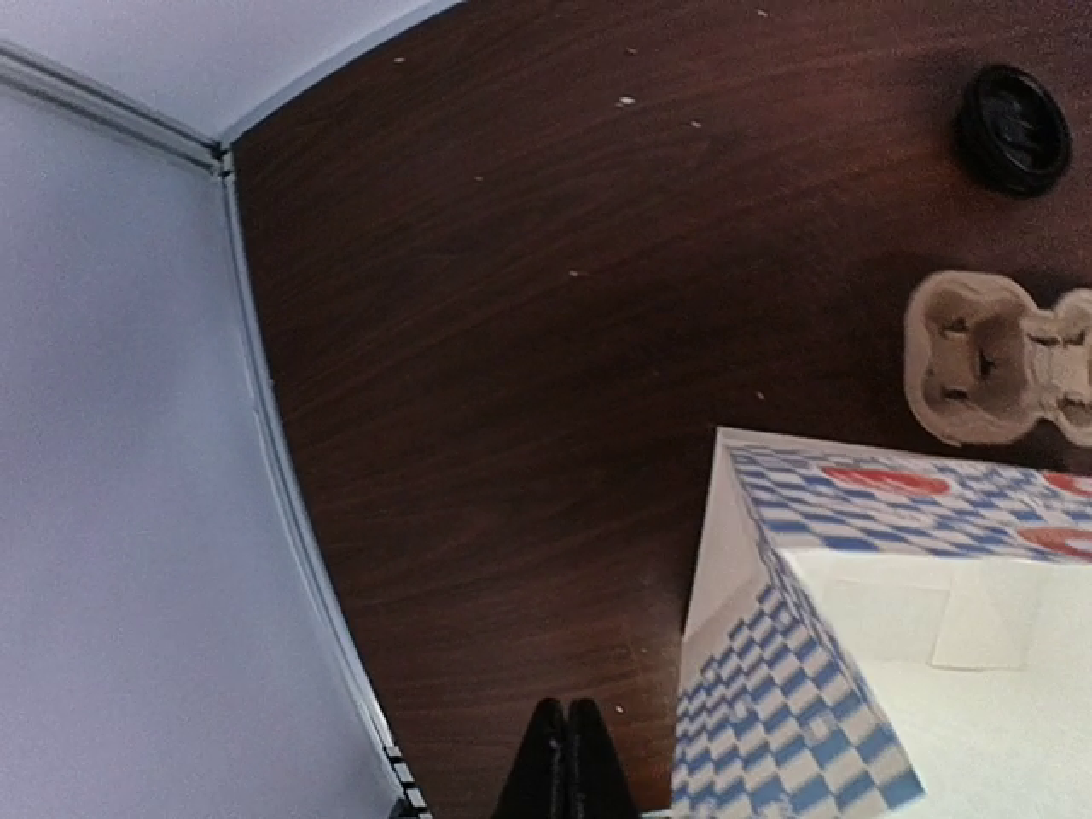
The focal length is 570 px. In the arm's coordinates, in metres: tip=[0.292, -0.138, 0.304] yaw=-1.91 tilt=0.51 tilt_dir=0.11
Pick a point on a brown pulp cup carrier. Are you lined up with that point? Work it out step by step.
Brown pulp cup carrier: pixel (999, 362)
Where the gripper would land: (670, 515)
Error right in the picture ≈ 0.229 m
Error up in the picture ≈ 0.102 m
Picture right, in the arm's axes = (cos(yaw), sin(yaw)) = (cos(-1.91), sin(-1.91)) = (-0.333, -0.943)
Picture up, in the arm's axes = (-sin(yaw), cos(yaw)) = (0.943, -0.333)
Move = error right * picture right + error up * picture up = 0.229 * (-0.333, -0.943) + 0.102 * (0.943, -0.333) = (0.020, -0.250) m
Goal = tip + move = (0.292, -0.138) + (0.020, -0.250) = (0.312, -0.388) m
Length of the move = sqrt(0.020^2 + (-0.250)^2) = 0.251 m
Lined up (within 0.02 m)? 0.251 >= 0.02, so no
